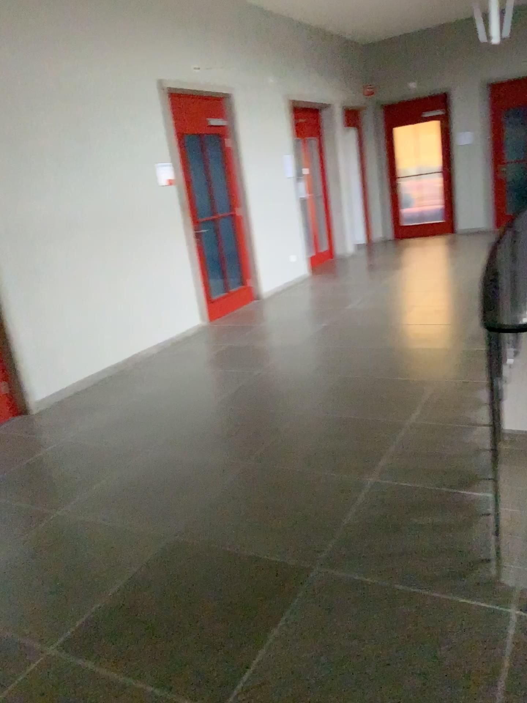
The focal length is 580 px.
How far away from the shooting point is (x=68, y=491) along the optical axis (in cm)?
305

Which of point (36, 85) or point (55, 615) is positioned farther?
point (36, 85)

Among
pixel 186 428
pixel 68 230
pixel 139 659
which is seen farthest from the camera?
pixel 68 230

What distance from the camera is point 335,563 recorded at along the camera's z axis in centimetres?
220

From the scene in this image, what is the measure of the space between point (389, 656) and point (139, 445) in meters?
2.11

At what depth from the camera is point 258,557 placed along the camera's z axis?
230 cm

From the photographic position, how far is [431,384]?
3783 mm

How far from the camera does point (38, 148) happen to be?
4480 millimetres

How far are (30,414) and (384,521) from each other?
292 cm

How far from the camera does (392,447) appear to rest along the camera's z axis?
9.92 ft

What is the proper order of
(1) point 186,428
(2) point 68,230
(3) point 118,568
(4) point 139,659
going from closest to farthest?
(4) point 139,659 < (3) point 118,568 < (1) point 186,428 < (2) point 68,230

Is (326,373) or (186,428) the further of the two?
(326,373)

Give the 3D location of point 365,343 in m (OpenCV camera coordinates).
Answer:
(0.85, 0.00, 4.85)

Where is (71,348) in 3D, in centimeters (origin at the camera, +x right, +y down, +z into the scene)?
(-156, 4, 477)

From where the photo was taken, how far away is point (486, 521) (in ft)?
7.58

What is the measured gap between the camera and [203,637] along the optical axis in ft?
6.32

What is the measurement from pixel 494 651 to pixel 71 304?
3.97 m

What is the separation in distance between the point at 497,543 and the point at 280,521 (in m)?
0.87

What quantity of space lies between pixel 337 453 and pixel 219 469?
623 millimetres

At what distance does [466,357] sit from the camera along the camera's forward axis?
417 centimetres

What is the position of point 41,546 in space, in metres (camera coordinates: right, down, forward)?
(-0.98, 0.90, 2.58)

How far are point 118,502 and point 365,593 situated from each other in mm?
1361

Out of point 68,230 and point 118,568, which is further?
point 68,230
